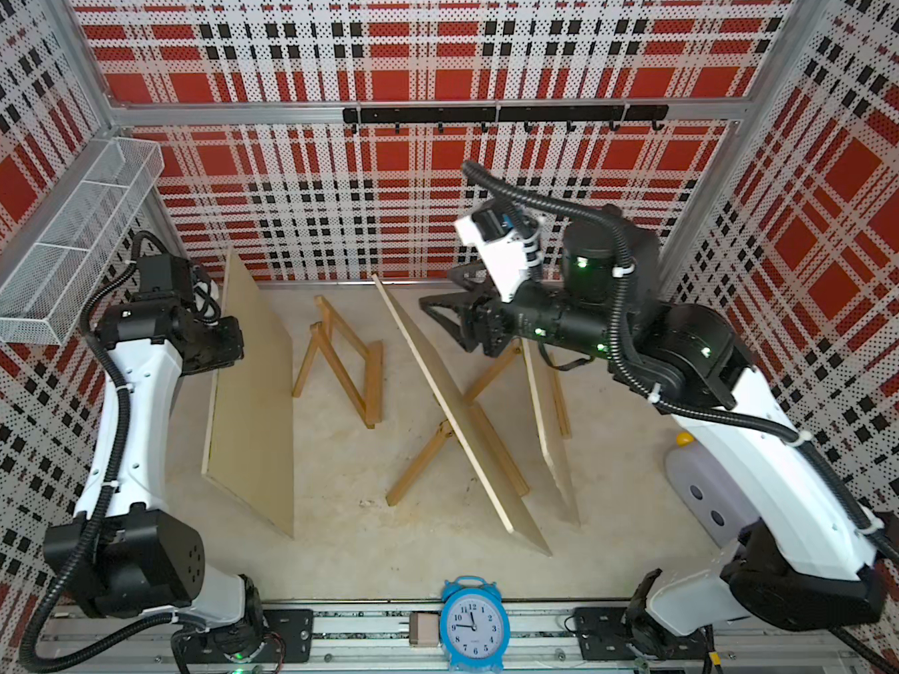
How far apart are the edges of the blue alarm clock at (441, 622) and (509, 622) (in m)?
0.102
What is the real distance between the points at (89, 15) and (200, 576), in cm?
88.1
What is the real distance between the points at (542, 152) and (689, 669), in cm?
92.4
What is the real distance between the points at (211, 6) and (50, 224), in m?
0.430
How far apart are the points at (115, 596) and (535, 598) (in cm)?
62.1
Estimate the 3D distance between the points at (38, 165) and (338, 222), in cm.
56.5
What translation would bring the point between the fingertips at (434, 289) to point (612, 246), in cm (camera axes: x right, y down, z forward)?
12.5, -1.7, -18.3
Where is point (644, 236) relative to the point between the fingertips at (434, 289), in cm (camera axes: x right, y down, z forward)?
14.9, -2.5, -18.2
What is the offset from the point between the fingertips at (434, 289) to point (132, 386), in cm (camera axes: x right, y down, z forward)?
-29.9, 10.1, -7.9
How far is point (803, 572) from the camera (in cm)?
41.7
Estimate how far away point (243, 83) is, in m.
0.884
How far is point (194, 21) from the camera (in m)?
0.808
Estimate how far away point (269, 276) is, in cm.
126.7
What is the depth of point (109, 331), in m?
0.512
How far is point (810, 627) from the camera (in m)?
0.422
